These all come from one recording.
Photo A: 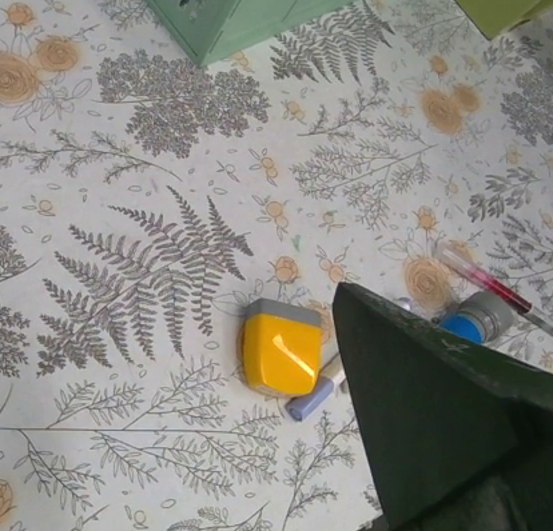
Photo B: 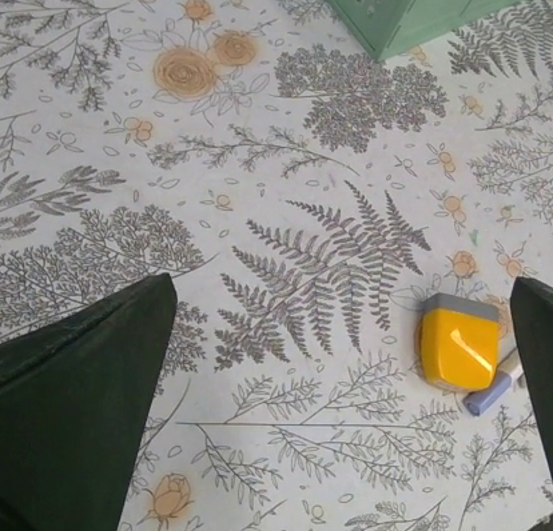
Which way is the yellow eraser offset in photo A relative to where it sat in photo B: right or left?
Left.
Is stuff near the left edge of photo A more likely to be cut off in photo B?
No.
